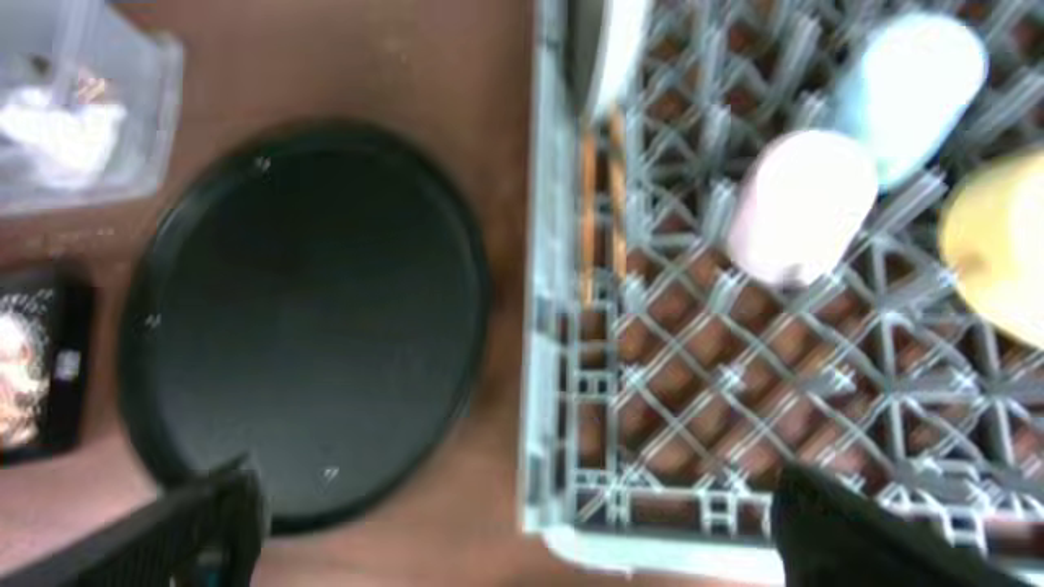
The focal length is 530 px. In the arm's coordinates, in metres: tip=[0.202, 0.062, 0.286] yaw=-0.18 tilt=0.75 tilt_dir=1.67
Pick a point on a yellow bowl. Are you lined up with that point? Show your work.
Yellow bowl: at (1004, 229)
Where the gripper would land if it went straight down: (622, 456)
Gap right in the image ≈ 0.205 m
Gap up in the image ≈ 0.117 m
Image right, in the arm's axes = (cos(yaw), sin(yaw)) = (cos(-0.18), sin(-0.18)) = (0.984, -0.179)
Image up, in the arm's axes = (-sin(yaw), cos(yaw)) = (0.179, 0.984)
Move = gap right × image right + gap up × image up = 0.205 × (0.984, -0.179) + 0.117 × (0.179, 0.984) = (0.223, 0.078) m
Target = tip + move = (0.202, 0.062) + (0.223, 0.078) = (0.425, 0.140) m
Length of the move = √(0.223² + 0.078²) = 0.236 m
Lined up (within 0.02 m)? 0.236 ≥ 0.02, so no
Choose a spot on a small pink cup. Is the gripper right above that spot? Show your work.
Small pink cup: at (803, 206)
Where the gripper would land if it went straight down: (622, 456)
Gap right in the image ≈ 0.107 m
Gap up in the image ≈ 0.129 m
Image right, in the arm's axes = (cos(yaw), sin(yaw)) = (cos(-0.18), sin(-0.18)) = (0.984, -0.179)
Image up, in the arm's axes = (-sin(yaw), cos(yaw)) = (0.179, 0.984)
Move = gap right × image right + gap up × image up = 0.107 × (0.984, -0.179) + 0.129 × (0.179, 0.984) = (0.128, 0.108) m
Target = tip + move = (0.202, 0.062) + (0.128, 0.108) = (0.330, 0.170) m
Length of the move = √(0.128² + 0.108²) = 0.167 m
Lined up (within 0.02 m)? 0.167 ≥ 0.02, so no
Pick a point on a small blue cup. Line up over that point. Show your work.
Small blue cup: at (911, 80)
Where the gripper would land if it went straight down: (622, 456)
Gap right in the image ≈ 0.166 m
Gap up in the image ≈ 0.194 m
Image right, in the arm's axes = (cos(yaw), sin(yaw)) = (cos(-0.18), sin(-0.18)) = (0.984, -0.179)
Image up, in the arm's axes = (-sin(yaw), cos(yaw)) = (0.179, 0.984)
Move = gap right × image right + gap up × image up = 0.166 × (0.984, -0.179) + 0.194 × (0.179, 0.984) = (0.198, 0.161) m
Target = tip + move = (0.202, 0.062) + (0.198, 0.161) = (0.400, 0.223) m
Length of the move = √(0.198² + 0.161²) = 0.255 m
Lined up to begin with (within 0.02 m)? 0.255 ≥ 0.02, so no
